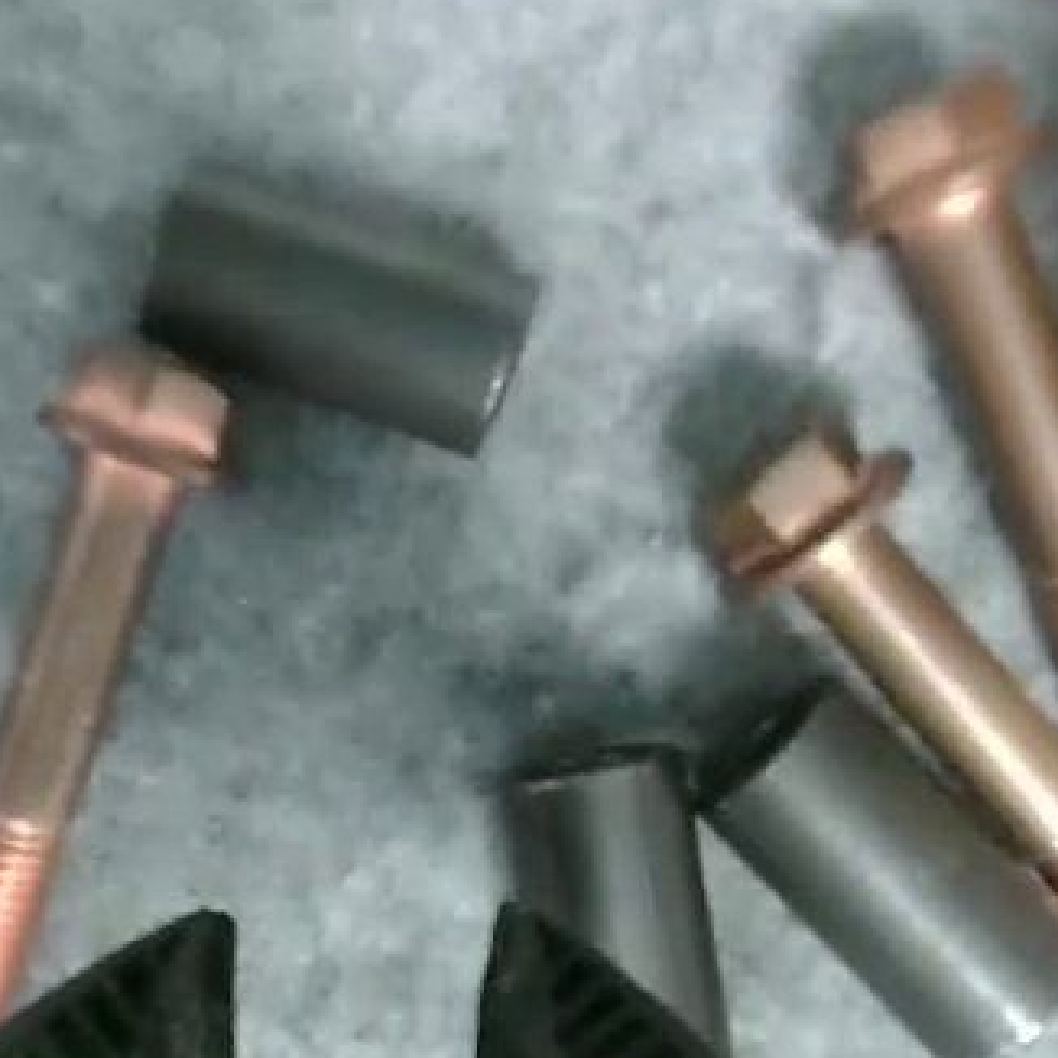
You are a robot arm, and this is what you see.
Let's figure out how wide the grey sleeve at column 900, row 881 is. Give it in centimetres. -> Approximately 1.8cm.
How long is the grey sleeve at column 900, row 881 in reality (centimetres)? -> Approximately 3.4cm.
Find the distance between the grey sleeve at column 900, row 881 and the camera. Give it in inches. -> Approximately 5.1in.
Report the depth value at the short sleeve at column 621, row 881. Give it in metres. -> Approximately 0.132m.
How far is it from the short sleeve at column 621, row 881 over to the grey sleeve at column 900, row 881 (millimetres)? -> Approximately 24mm.
